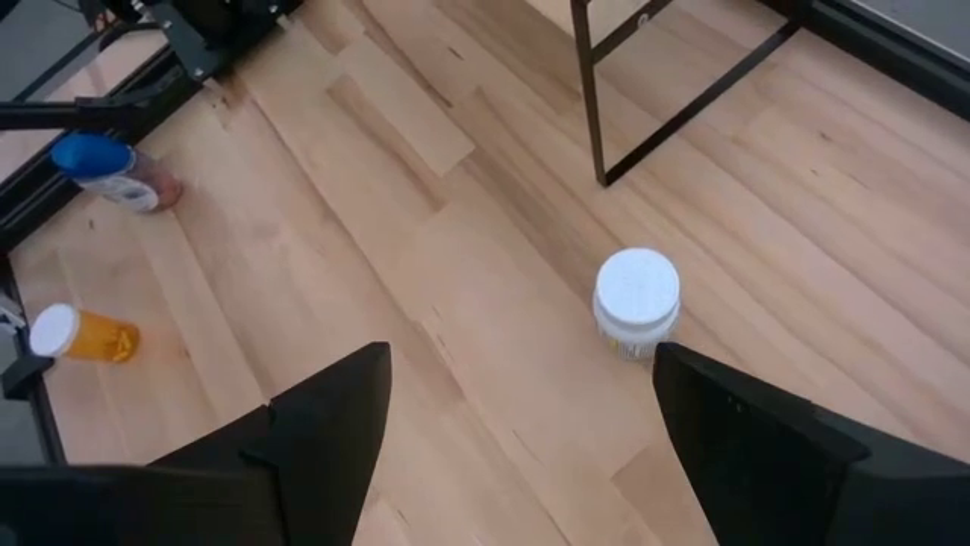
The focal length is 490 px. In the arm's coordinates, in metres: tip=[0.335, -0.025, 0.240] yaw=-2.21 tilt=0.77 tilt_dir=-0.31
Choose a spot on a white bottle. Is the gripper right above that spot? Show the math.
White bottle: at (638, 281)
Where the gripper would land: (608, 429)
Gap right in the image: about 0.028 m
Gap up in the image: about 0.071 m
Image right, in the arm's axes = (cos(yaw), sin(yaw)) = (cos(-2.21), sin(-2.21)) = (-0.597, -0.803)
Image up, in the arm's axes = (-sin(yaw), cos(yaw)) = (0.803, -0.597)
Move = gap right * image right + gap up * image up = 0.028 * (-0.597, -0.803) + 0.071 * (0.803, -0.597) = (0.040, -0.065) m
New position = tip + move = (0.335, -0.025) + (0.040, -0.065) = (0.375, -0.090) m
Length of the move = sqrt(0.040^2 + (-0.065)^2) = 0.076 m
Lined up (within 0.02 m)? 0.076 >= 0.02, so no
